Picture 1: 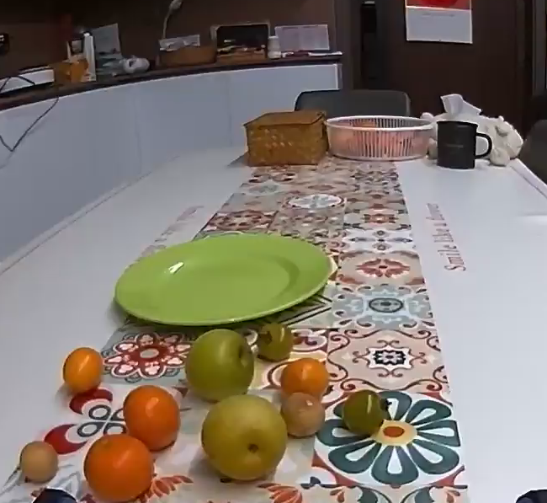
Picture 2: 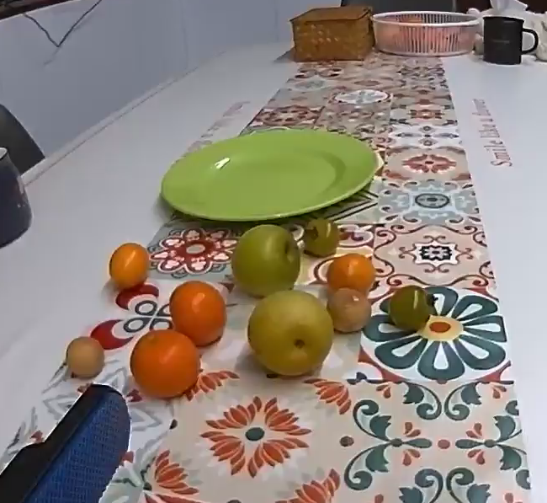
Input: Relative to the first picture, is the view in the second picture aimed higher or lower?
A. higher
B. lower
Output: B.
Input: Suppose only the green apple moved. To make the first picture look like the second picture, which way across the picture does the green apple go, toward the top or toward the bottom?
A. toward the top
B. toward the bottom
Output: A.
